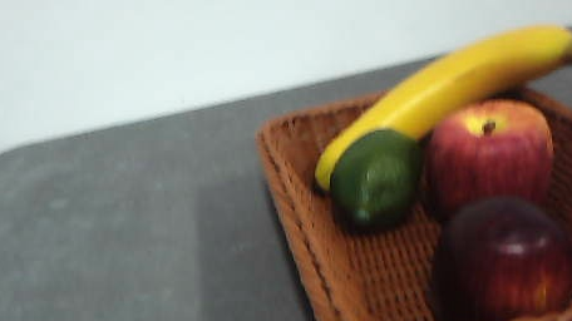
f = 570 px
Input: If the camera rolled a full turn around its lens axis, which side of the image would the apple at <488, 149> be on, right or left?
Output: right
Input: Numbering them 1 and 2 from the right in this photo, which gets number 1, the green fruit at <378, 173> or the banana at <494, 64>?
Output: the banana
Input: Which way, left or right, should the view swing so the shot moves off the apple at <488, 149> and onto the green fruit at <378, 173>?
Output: left
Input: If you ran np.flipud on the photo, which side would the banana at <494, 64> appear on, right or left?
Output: right
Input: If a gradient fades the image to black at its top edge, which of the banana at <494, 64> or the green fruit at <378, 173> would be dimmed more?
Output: the banana
